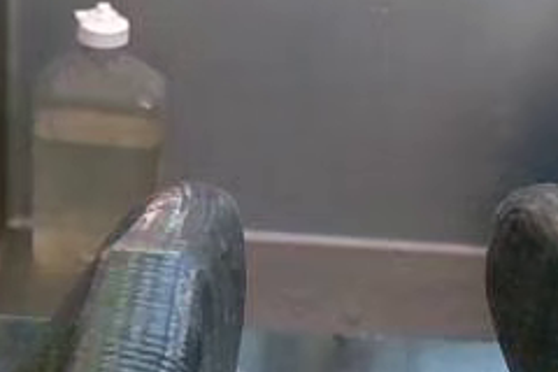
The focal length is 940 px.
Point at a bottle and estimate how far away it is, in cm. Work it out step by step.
Pixel: (101, 101)
Edge pixels: (33, 148), (159, 148)
Size in pixels = 159 - 33 = 126 px
Real size ≈ 7.1 cm
Depth = focal length · real size / size in pixels = 940 · 7.1 / 126 = 53.0 cm
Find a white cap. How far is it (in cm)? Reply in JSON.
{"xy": [101, 29], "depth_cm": 50.8}
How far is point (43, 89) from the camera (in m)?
0.531
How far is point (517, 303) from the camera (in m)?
0.095
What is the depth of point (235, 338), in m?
0.088
